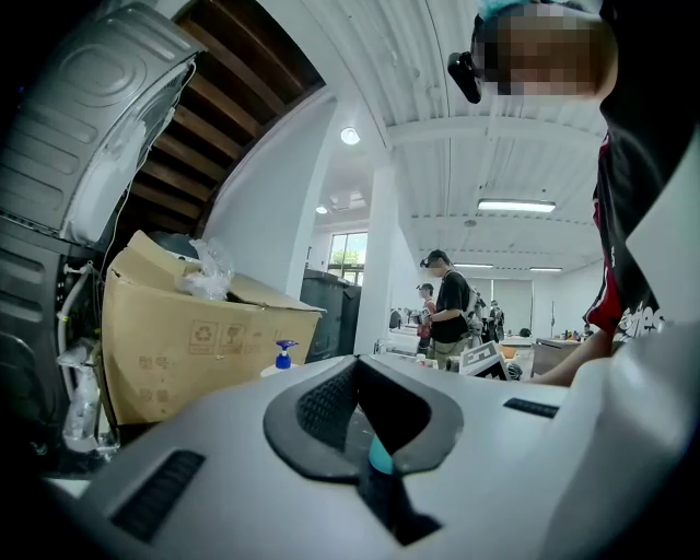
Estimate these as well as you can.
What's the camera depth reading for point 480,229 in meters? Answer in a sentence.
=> It's about 2.92 meters away.
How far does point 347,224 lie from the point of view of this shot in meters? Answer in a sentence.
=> I'd estimate 3.75 meters.
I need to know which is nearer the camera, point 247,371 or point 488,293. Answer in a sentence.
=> Point 247,371 is nearer.
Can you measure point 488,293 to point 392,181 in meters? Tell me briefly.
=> roughly 4.53 meters
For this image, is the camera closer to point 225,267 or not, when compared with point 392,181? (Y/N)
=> Y
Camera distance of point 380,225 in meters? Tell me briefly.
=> Close to 1.55 meters.
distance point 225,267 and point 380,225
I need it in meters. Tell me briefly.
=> 1.39 meters
